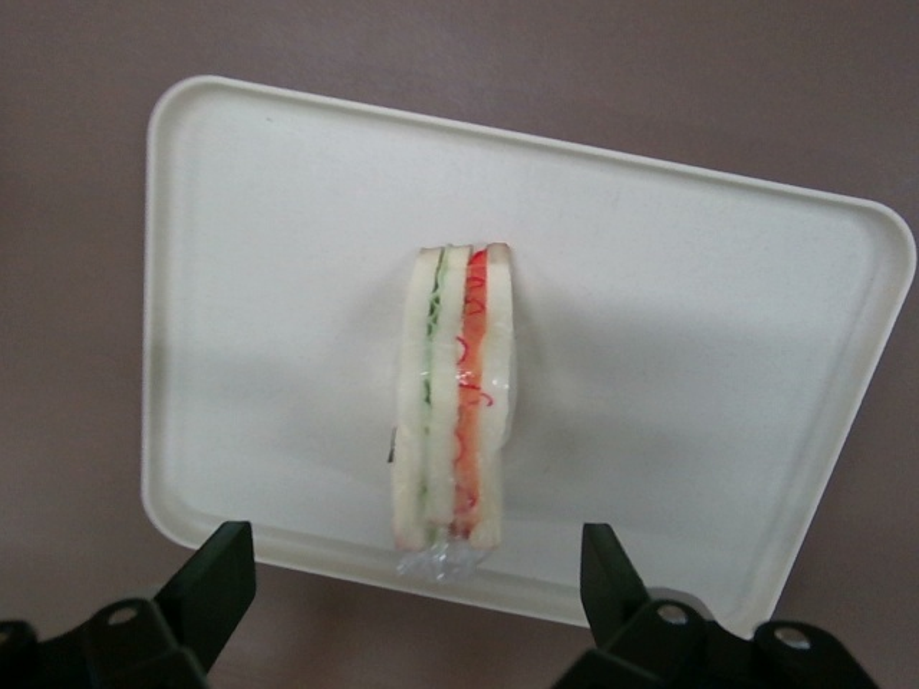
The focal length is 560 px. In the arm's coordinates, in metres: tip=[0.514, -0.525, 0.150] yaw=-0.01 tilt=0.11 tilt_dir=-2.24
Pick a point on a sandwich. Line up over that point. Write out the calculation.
Sandwich: at (457, 404)
Where the gripper would land: (441, 449)
Gap right in the image ≈ 0.006 m
Gap up in the image ≈ 0.017 m
Image right, in the arm's axes = (cos(yaw), sin(yaw)) = (cos(-0.01), sin(-0.01)) = (1.000, -0.010)
Image up, in the arm's axes = (-sin(yaw), cos(yaw)) = (0.010, 1.000)
Move = gap right × image right + gap up × image up = 0.006 × (1.000, -0.010) + 0.017 × (0.010, 1.000) = (0.006, 0.017) m
Target = tip + move = (0.514, -0.525) + (0.006, 0.017) = (0.520, -0.508) m
Length of the move = √(0.006² + 0.017²) = 0.018 m
Lined up already (within 0.02 m)? 0.018 < 0.02, so yes
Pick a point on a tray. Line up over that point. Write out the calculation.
Tray: at (691, 346)
Where the gripper would land: (441, 449)
Gap right in the image ≈ 0.124 m
Gap up in the image ≈ 0.020 m
Image right, in the arm's axes = (cos(yaw), sin(yaw)) = (cos(-0.01), sin(-0.01)) = (1.000, -0.010)
Image up, in the arm's axes = (-sin(yaw), cos(yaw)) = (0.010, 1.000)
Move = gap right × image right + gap up × image up = 0.124 × (1.000, -0.010) + 0.020 × (0.010, 1.000) = (0.124, 0.019) m
Target = tip + move = (0.514, -0.525) + (0.124, 0.019) = (0.638, -0.506) m
Length of the move = √(0.124² + 0.019²) = 0.125 m
Lined up already (within 0.02 m)? 0.125 ≥ 0.02, so no
